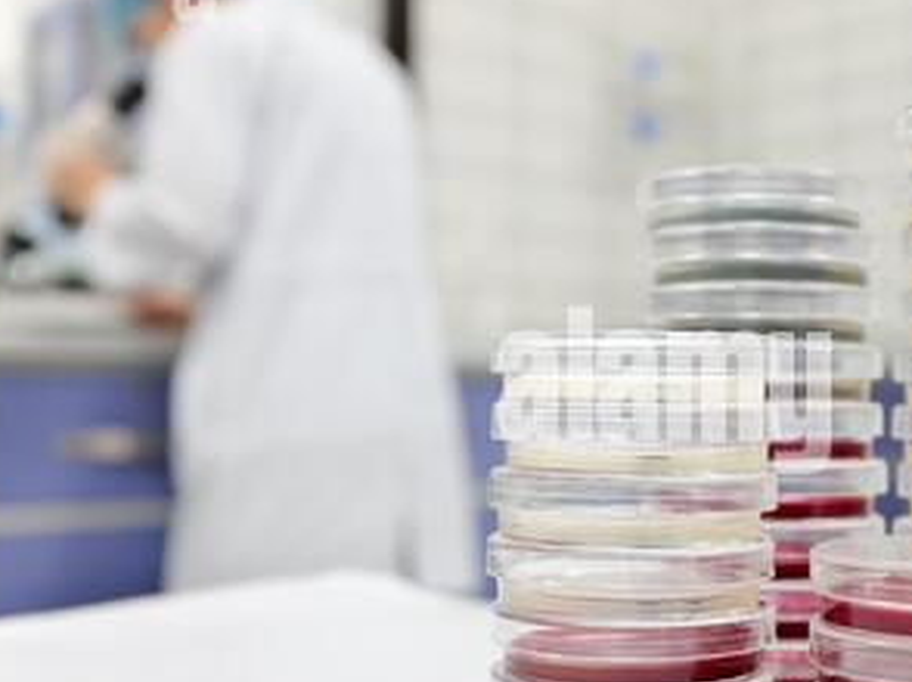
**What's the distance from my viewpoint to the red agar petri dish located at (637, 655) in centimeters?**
72.3

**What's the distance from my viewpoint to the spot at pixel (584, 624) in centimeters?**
72.8

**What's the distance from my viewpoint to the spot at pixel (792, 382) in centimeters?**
81.9

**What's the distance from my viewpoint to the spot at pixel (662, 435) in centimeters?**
72.9

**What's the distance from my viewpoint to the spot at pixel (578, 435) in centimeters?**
73.1

